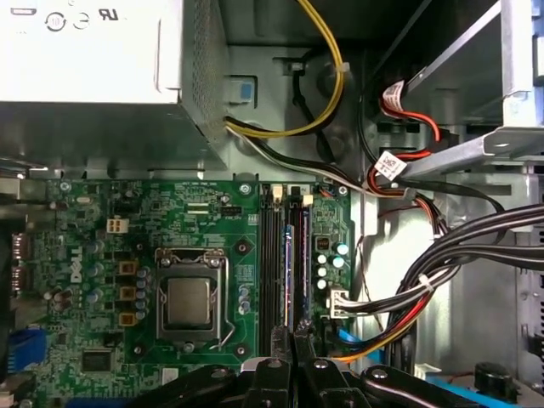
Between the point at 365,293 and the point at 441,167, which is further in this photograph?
the point at 365,293

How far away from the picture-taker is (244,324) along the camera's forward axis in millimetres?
246

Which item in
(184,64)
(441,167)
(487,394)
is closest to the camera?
(184,64)

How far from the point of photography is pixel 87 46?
10.8cm

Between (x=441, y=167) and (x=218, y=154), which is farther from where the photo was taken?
(x=218, y=154)

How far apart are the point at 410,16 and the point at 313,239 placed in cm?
16.0

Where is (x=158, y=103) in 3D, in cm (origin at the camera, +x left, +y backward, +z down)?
(3.6, -10.9, -3.4)

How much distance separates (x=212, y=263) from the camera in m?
0.24

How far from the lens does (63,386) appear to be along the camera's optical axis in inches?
9.49

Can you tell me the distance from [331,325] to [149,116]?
18.1cm

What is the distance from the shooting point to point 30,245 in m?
0.24

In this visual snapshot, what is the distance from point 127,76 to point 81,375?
230 mm

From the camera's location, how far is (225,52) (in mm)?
233

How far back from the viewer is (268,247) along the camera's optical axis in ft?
0.80

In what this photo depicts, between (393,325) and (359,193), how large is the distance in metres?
0.10

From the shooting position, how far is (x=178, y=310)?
23.9 cm

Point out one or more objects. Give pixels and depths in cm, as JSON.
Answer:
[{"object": "green motherboard", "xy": [103, 256], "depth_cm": 24.6}, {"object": "processor socket", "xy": [189, 303], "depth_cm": 24.0}, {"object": "ram", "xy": [291, 264], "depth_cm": 24.0}, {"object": "silver power supply", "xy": [86, 69], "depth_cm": 10.8}]

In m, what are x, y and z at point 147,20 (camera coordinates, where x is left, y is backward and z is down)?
(0.040, -0.109, -0.061)
